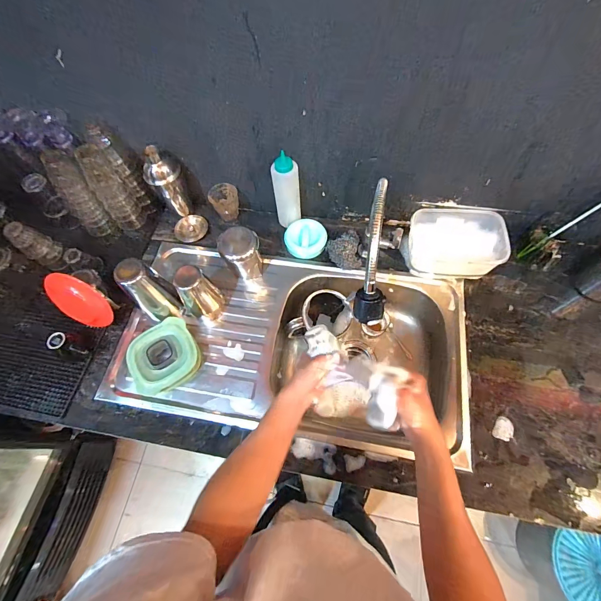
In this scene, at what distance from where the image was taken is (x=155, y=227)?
867 millimetres

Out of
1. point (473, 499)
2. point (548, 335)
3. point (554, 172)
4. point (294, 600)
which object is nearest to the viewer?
point (294, 600)

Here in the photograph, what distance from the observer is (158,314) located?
27.37 inches

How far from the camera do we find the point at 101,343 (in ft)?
2.326

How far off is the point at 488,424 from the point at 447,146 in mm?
545

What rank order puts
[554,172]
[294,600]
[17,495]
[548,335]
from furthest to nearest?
[17,495] → [548,335] → [554,172] → [294,600]

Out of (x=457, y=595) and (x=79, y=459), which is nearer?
(x=457, y=595)

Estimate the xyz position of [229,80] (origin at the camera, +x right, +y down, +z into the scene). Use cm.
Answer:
(-13.1, -40.8, 58.6)

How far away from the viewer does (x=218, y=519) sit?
1.241 ft

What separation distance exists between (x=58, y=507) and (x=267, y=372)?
1.046 meters

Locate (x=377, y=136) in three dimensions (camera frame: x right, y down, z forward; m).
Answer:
(0.152, -0.321, 0.622)

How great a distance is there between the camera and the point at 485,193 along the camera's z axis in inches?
27.15

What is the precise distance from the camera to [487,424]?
24.14 inches

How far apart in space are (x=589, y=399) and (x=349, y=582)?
0.594 meters

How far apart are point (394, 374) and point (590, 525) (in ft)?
1.415

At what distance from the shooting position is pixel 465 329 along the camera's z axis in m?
0.689

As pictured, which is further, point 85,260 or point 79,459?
point 79,459

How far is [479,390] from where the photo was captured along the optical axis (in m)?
0.639

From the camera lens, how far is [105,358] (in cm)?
69.8

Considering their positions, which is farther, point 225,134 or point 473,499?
point 225,134

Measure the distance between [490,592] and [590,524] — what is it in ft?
1.086

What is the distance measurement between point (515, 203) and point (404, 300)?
0.316 metres

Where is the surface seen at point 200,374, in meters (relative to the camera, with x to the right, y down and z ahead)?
(-0.210, 0.156, 0.670)
